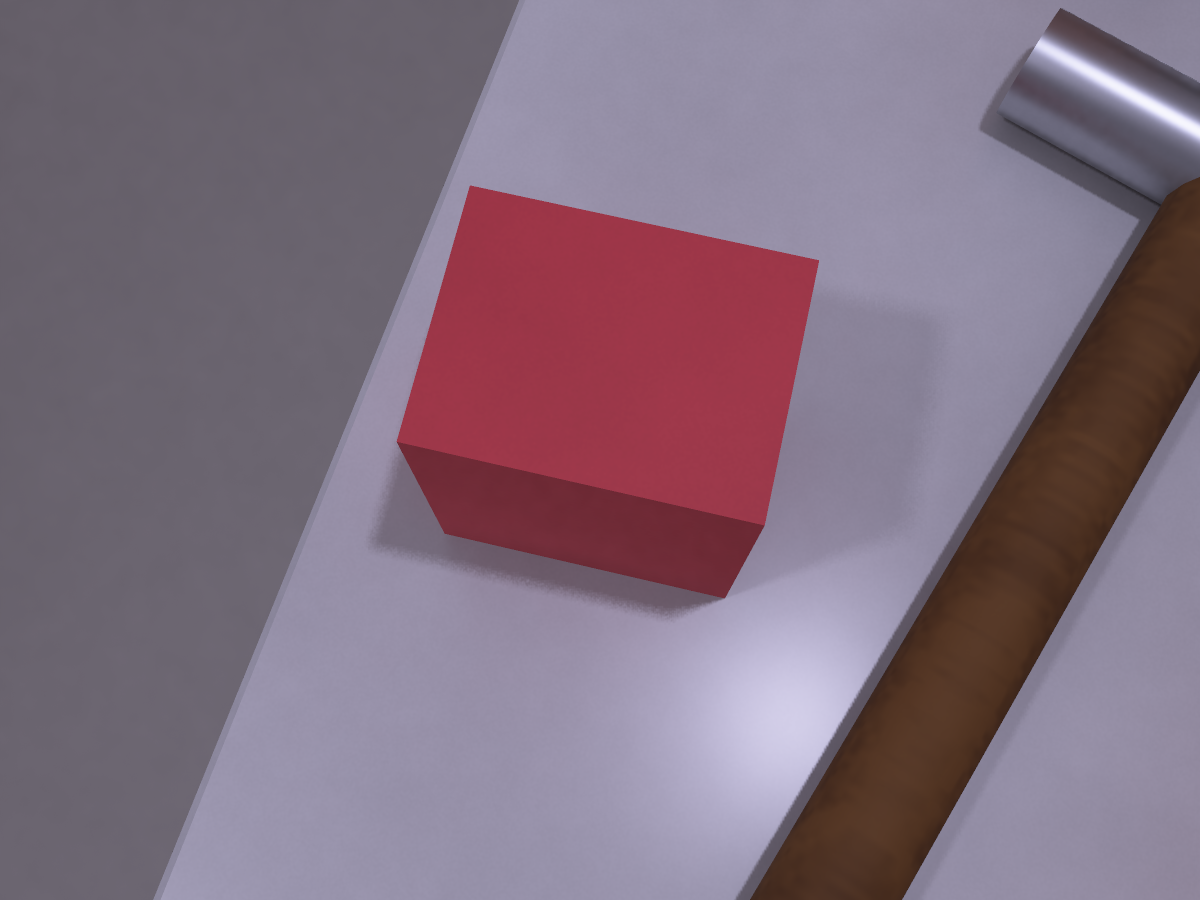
How far is it from the block near (x=606, y=390) over to the point at (x=863, y=780)? I need it in mm. 94 millimeters.
What's the camera depth reading for the block near (x=606, y=390)? I need it in mm. 229 millimeters.
what depth is the point at (x=424, y=296) at
I need it in mm. 312 millimeters.
Who's farther from the camera here, the point at (x=759, y=421) or the point at (x=654, y=714)? The point at (x=654, y=714).
